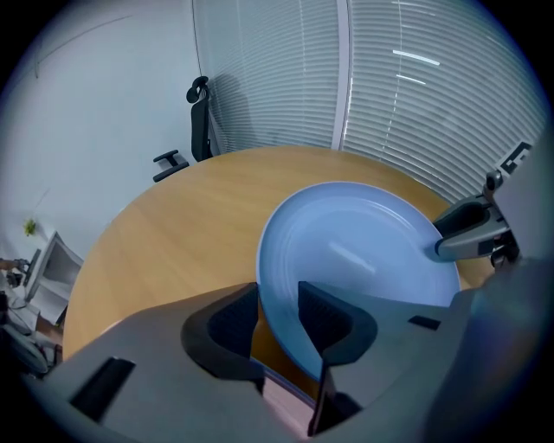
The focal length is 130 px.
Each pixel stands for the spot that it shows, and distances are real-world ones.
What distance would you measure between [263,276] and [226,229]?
10.5cm

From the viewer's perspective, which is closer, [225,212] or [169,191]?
[225,212]

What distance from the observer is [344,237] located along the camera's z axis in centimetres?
14.2

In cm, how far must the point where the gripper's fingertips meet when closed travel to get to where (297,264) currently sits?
2.0

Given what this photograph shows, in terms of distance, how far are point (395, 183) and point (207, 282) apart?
0.438 m

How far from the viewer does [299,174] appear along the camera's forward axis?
0.293 metres

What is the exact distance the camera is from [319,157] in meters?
0.366

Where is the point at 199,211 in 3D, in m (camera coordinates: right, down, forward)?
(-0.142, -0.015, 0.216)

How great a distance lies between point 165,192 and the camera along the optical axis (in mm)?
278

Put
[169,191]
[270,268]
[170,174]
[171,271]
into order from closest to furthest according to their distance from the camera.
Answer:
[270,268] → [171,271] → [169,191] → [170,174]

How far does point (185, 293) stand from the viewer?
0.120 m

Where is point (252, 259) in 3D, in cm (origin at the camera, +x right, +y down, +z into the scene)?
(-3.1, 4.7, 15.1)

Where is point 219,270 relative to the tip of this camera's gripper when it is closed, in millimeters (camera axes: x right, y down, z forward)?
(-77, 6, 32)

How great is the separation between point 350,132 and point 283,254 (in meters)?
0.524

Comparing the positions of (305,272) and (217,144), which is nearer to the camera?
(305,272)

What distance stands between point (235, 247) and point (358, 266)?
148mm

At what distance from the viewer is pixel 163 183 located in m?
0.317

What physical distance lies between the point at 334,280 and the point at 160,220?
1.003 feet

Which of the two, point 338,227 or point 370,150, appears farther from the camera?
point 370,150

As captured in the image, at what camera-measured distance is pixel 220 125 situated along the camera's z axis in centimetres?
95.1

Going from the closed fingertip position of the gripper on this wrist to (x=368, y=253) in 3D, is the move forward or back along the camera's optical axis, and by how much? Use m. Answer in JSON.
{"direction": "forward", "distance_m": 0.022}

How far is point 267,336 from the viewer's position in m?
0.096

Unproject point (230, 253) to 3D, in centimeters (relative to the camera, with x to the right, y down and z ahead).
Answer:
(-6.0, 4.2, 15.7)

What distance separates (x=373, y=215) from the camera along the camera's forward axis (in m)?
0.151

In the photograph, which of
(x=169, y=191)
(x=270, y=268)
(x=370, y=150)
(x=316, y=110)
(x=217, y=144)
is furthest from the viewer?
(x=217, y=144)

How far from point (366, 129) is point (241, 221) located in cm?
51.0

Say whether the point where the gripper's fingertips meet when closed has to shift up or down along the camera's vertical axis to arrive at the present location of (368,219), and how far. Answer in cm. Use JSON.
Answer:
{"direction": "up", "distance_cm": 5.4}
